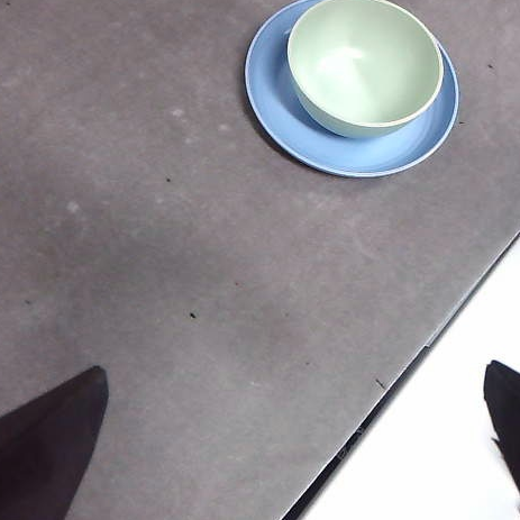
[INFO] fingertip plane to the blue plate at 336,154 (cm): 36
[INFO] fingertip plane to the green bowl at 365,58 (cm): 43
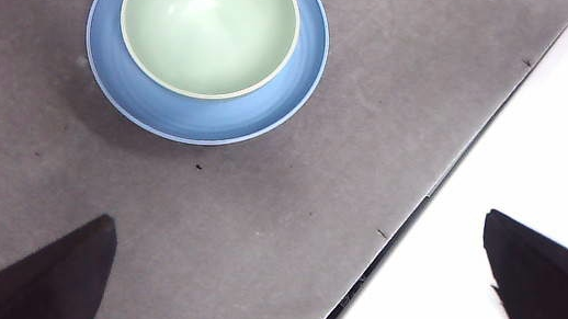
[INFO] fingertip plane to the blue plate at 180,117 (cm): 26
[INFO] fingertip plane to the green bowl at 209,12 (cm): 35
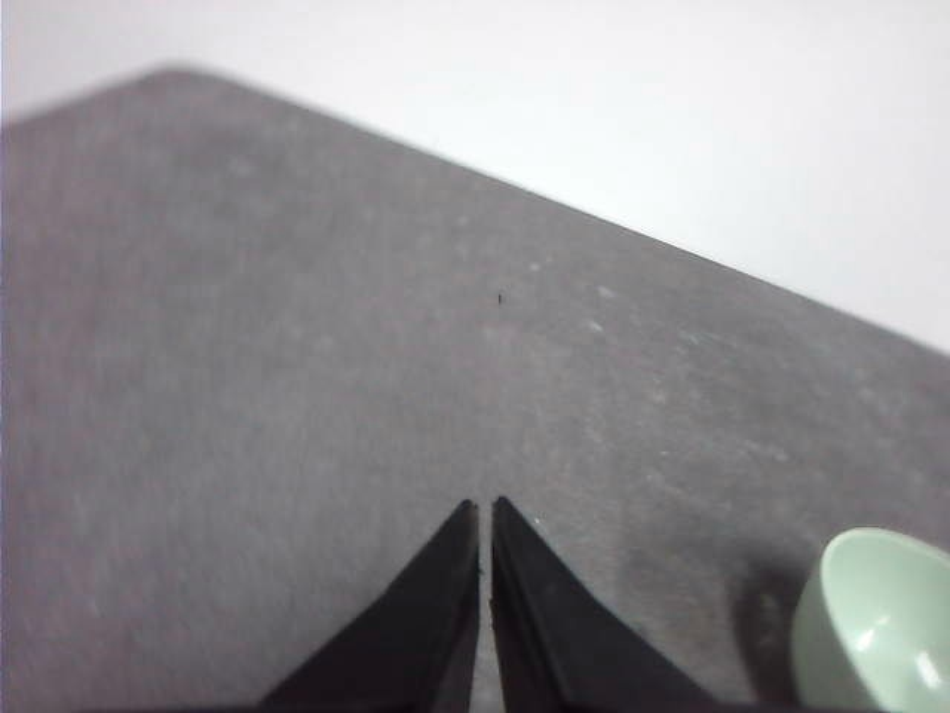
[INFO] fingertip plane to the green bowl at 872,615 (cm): 14
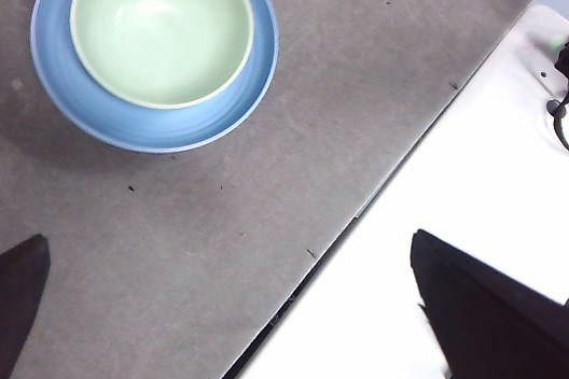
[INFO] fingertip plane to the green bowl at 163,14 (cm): 34
